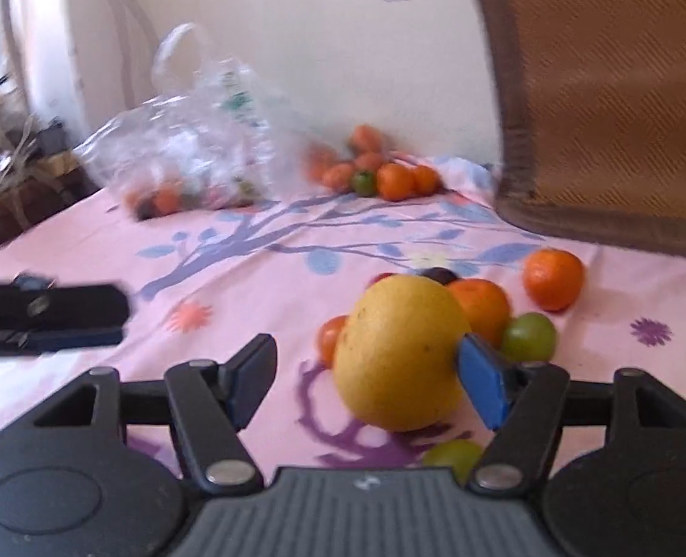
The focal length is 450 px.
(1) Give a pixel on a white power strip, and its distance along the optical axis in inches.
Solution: I can't find the white power strip in this picture.
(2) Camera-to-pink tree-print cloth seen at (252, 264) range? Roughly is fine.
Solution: Maybe 14 in.
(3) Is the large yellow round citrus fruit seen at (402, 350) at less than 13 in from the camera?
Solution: yep
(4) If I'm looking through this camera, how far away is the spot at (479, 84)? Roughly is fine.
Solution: It's about 16 in away.
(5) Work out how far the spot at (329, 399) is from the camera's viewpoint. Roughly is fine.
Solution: Around 9 in.
